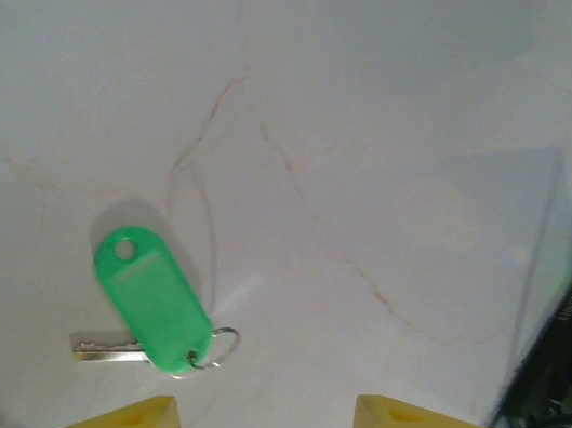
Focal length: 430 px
my fingertips and the green tag at [154, 302], less than 10 centimetres apart? yes
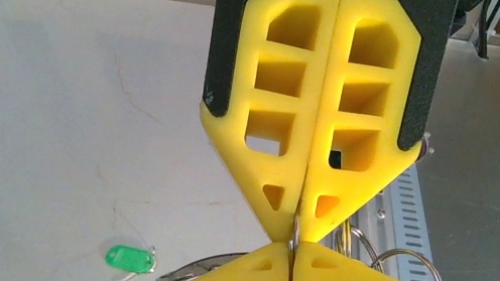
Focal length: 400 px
my fingertips and the green key tag at [130, 257], less than 20 centimetres apart? no
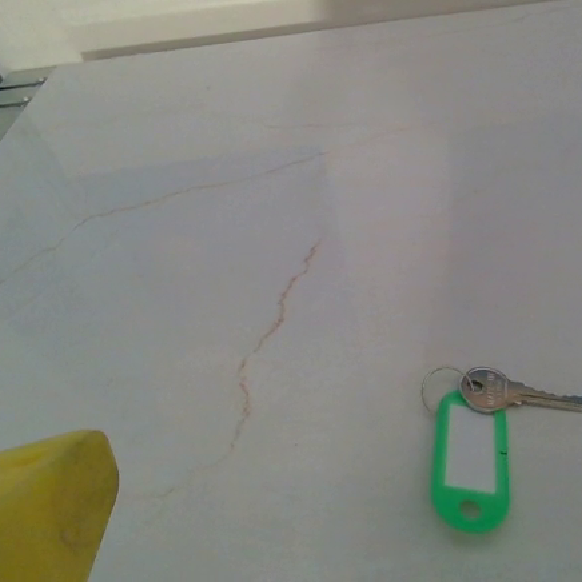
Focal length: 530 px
my fingertips and the green plastic tag at [471, 459], less than 3 centimetres apart? no
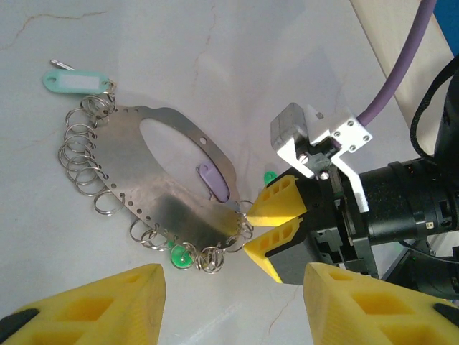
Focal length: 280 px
my fingertips and the mint tag at [75, 80], less than 50 centimetres apart? yes
